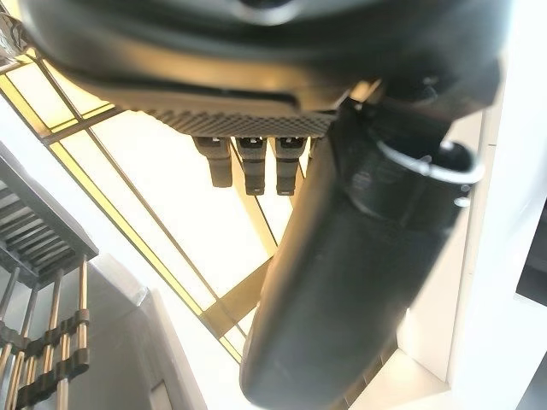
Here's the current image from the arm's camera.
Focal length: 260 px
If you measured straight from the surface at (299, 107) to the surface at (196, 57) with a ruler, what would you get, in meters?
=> 0.023 m
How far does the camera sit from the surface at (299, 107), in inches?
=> 2.4 in
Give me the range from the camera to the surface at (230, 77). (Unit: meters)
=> 0.052 m
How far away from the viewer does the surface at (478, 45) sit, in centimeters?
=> 4.7 cm
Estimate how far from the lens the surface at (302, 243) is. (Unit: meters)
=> 0.063 m
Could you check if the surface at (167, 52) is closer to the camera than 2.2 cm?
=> no
